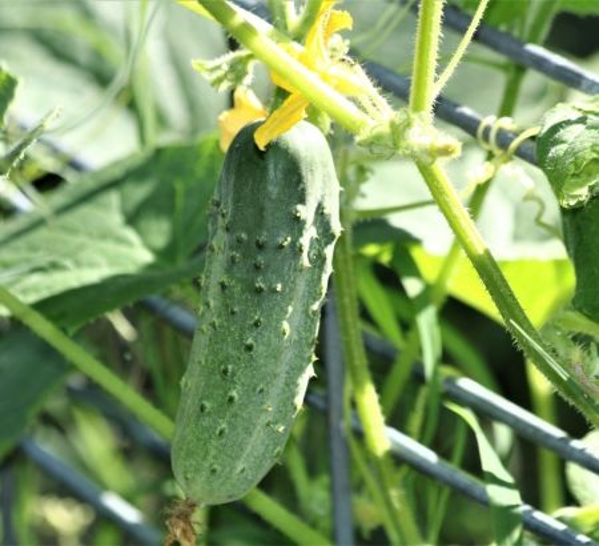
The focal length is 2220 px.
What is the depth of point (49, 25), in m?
1.012
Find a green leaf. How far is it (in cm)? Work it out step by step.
Location: (521, 277)
Edge pixels: (422, 273), (571, 292)
Span in pixels = √((571 − 422)² + (292 − 273)²) = 150 px
Real span ≈ 5.2 cm
Depth = focal length × real span / span in pixels = 2220 × 5.2 / 150 = 77.0 cm
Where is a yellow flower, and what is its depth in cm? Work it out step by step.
Location: (240, 115)
Edge pixels: (220, 143), (253, 92)
Span in pixels = √((253 − 220)² + (143 − 92)²) = 61 px
Real span ≈ 1.8 cm
Depth = focal length × real span / span in pixels = 2220 × 1.8 / 61 = 65.5 cm
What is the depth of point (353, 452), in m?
0.723
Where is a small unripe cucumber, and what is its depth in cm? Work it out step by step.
Location: (257, 312)
Edge pixels: (214, 504), (300, 123)
Span in pixels = √((300 − 214)² + (504 − 123)²) = 391 px
Real span ≈ 10.8 cm
Depth = focal length × real span / span in pixels = 2220 × 10.8 / 391 = 61.3 cm
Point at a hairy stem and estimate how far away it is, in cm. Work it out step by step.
Location: (366, 388)
Edge pixels: (345, 225), (398, 540)
Span in pixels = √((398 − 345)² + (540 − 225)²) = 319 px
Real span ≈ 9.9 cm
Depth = focal length × real span / span in pixels = 2220 × 9.9 / 319 = 68.9 cm
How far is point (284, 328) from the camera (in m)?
0.608
